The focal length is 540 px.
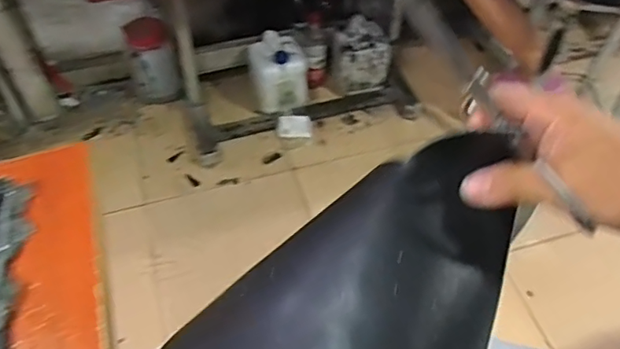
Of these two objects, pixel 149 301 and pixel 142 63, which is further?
pixel 142 63

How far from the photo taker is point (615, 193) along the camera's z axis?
0.287 m

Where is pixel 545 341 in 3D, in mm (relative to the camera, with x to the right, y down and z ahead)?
(655, 465, 1488)

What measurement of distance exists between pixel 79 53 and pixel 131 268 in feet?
2.715

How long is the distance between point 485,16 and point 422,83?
0.640 meters

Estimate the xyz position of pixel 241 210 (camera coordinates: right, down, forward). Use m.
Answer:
(-0.223, 0.117, 1.750)

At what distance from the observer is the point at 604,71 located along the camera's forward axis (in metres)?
2.080

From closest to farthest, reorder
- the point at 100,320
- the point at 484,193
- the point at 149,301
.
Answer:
the point at 484,193, the point at 100,320, the point at 149,301

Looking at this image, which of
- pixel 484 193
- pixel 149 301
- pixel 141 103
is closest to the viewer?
pixel 484 193

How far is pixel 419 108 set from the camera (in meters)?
1.936

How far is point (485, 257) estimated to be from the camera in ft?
1.062

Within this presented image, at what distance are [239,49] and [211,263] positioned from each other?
31.89 inches

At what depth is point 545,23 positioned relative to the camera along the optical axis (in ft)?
5.198

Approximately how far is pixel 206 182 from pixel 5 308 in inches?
53.79

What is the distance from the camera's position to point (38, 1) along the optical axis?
1.734m

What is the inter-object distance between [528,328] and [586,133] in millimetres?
1386

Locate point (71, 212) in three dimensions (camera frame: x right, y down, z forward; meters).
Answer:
(-0.220, 0.035, 0.493)

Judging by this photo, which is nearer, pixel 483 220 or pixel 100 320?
pixel 483 220

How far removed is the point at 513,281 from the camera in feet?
5.124

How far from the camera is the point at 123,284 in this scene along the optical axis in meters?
1.536

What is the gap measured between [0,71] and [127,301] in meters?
0.863

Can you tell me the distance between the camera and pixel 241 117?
6.373ft
